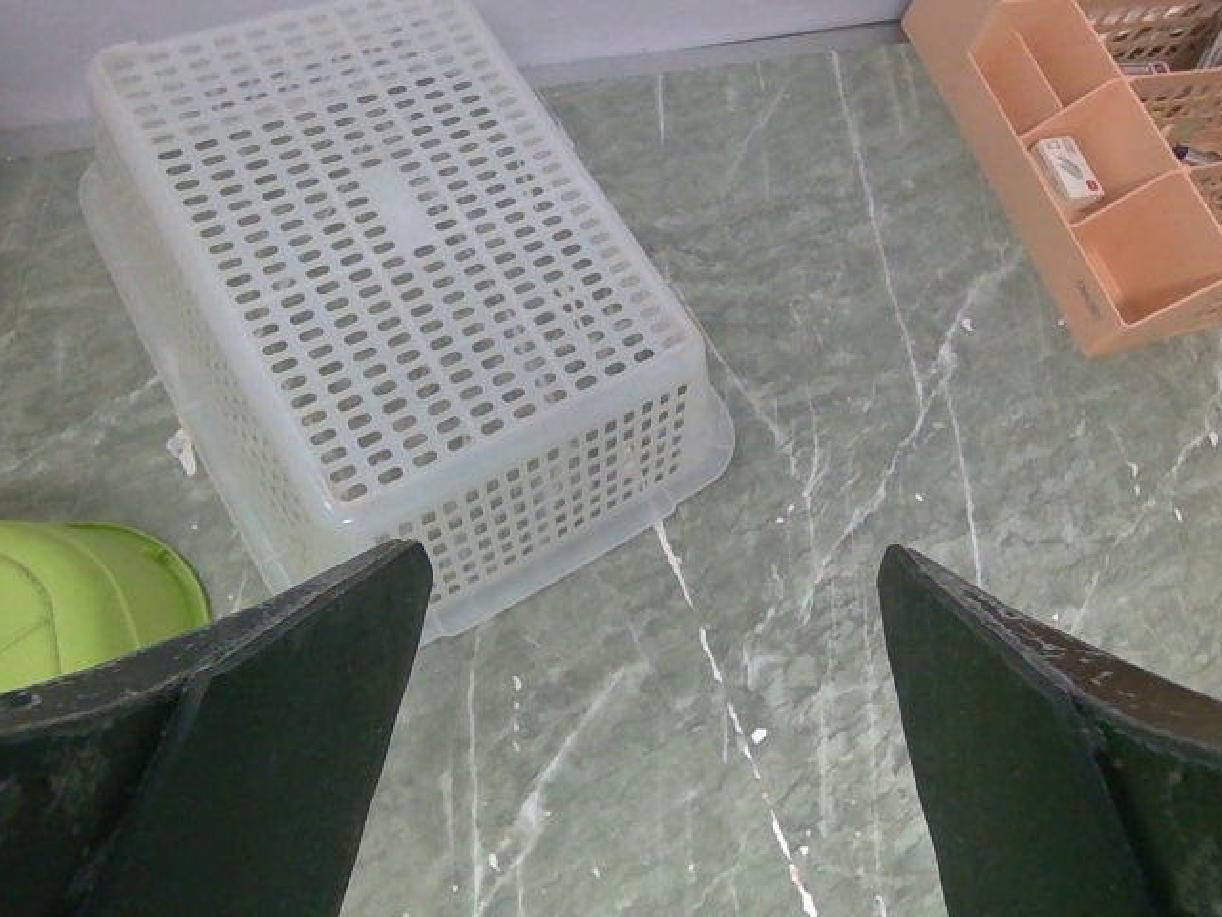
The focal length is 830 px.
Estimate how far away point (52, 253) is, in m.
0.454
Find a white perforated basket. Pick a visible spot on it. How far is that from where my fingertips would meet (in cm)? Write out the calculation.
Where the fingertips would meet: at (649, 560), depth: about 14.9 cm
White perforated basket: at (392, 287), depth: about 37.7 cm
Forward = object depth - fingertip depth = 37.7 - 14.9 = 22.8 cm
Right of the fingertips: about -12.7 cm
Down from the fingertips: about -9.8 cm
Straight-line distance = sqrt(forward^2 + right^2 + down^2) = sqrt(22.8^2 + (-12.7)^2 + (-9.8)^2) = 27.9 cm
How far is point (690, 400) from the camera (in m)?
0.418
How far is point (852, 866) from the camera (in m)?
0.419
